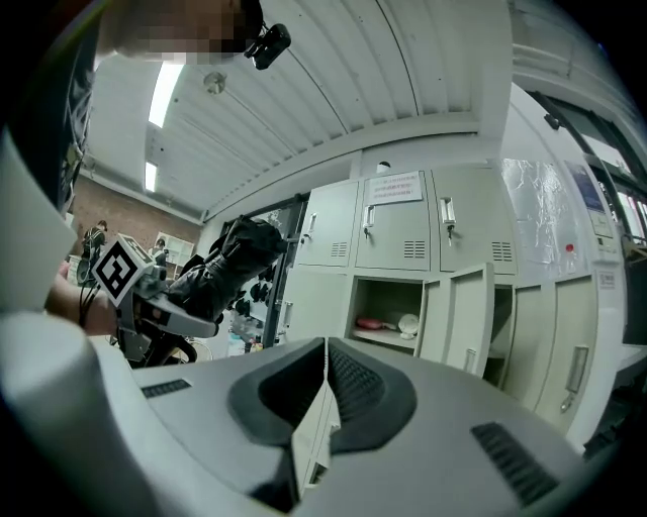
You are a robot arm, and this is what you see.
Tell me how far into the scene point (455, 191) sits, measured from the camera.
Depth: 42.6 cm.
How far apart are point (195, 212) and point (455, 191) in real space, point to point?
About 544.6 cm apart.
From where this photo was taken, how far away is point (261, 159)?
That's 185.4 cm.
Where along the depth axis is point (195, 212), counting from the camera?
It's roughly 358.0 cm from the lens.
